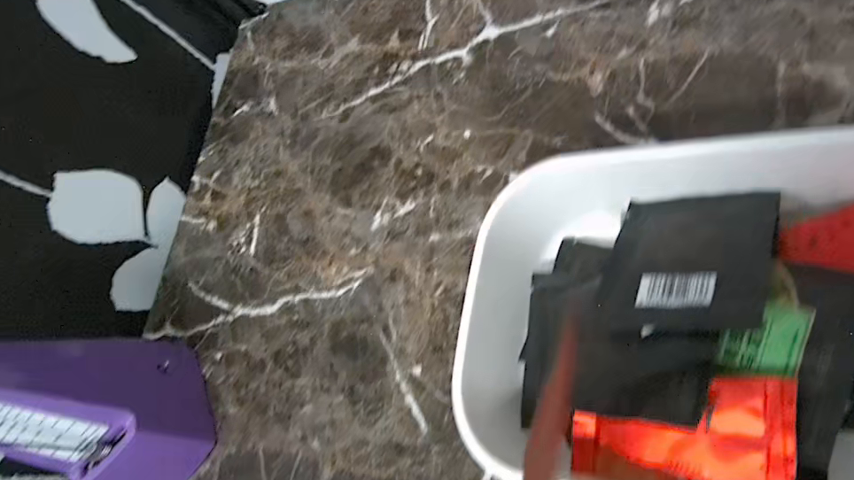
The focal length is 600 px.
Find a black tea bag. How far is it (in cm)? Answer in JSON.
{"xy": [688, 270], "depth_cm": 28.5}
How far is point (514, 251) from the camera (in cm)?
34.9
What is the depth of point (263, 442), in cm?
46.4
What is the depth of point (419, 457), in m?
0.389
